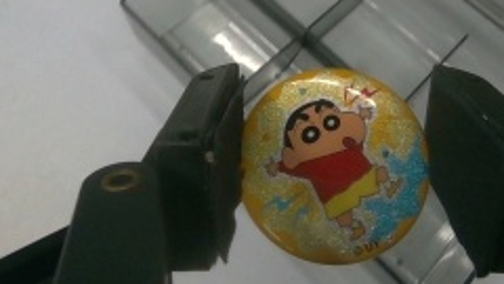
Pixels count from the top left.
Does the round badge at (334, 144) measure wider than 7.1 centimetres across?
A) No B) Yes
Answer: A) No
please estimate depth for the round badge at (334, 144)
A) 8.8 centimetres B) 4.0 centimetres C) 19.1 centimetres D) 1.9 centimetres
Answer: A) 8.8 centimetres
